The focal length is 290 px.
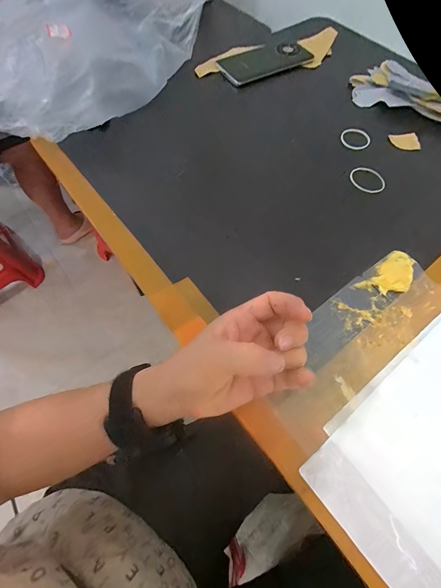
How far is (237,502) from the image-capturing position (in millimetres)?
437

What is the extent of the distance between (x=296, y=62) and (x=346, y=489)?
1.902ft

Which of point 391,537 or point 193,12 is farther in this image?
point 193,12

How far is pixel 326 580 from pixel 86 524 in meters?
0.360

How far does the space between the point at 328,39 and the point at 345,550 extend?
68.9 cm

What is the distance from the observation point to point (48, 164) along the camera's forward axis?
0.441 m

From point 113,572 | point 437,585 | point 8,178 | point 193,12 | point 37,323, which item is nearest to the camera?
point 437,585

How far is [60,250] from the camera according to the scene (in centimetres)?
141.2

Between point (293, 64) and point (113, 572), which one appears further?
point (293, 64)

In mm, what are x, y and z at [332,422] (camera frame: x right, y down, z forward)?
(93, 107, 243)

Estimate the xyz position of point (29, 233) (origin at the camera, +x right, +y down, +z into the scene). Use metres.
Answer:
(-0.923, -0.292, 1.411)

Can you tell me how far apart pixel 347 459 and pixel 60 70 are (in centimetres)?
47.0

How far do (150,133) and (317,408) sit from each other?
17.47 inches

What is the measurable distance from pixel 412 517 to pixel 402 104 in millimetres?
503

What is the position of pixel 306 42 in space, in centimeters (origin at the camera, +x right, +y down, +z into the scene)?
(14.3, -42.0, 48.8)

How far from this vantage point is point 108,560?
28.8 centimetres

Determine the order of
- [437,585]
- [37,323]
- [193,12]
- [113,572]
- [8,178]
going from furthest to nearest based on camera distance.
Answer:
[8,178]
[37,323]
[193,12]
[113,572]
[437,585]

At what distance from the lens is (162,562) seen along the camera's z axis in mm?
322

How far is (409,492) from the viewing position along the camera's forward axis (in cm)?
22.3

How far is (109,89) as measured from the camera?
368mm

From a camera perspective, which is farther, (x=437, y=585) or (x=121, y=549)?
(x=121, y=549)

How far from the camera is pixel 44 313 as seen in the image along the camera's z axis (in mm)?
1278

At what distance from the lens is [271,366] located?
20.4 centimetres
